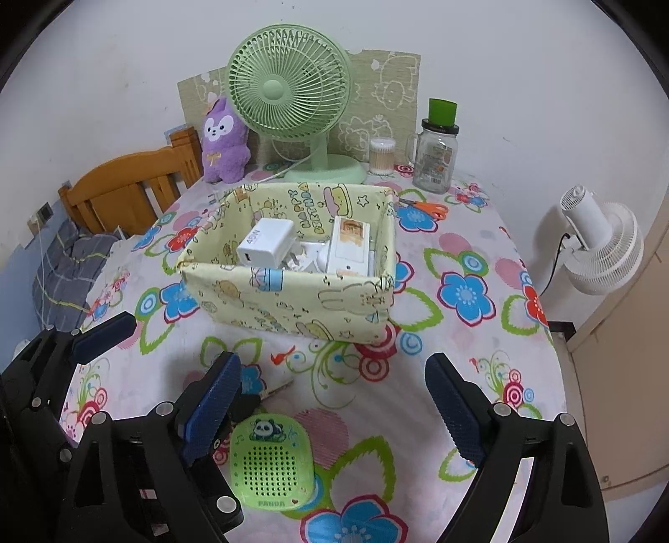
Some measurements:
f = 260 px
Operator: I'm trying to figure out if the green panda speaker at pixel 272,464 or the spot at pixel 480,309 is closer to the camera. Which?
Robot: The green panda speaker at pixel 272,464.
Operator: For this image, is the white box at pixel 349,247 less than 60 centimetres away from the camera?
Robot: Yes.
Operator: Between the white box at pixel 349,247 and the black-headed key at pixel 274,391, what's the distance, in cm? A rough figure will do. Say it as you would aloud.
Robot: Seventeen centimetres.
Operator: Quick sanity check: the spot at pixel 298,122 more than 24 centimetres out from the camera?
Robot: Yes.
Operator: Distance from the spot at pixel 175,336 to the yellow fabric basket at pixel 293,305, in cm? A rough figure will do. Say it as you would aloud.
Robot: Eighteen centimetres.
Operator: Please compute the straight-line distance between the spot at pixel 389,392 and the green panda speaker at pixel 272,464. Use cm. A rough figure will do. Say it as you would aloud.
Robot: Thirteen centimetres.
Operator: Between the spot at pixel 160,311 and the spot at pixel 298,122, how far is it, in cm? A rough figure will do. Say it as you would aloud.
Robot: Thirty-five centimetres.
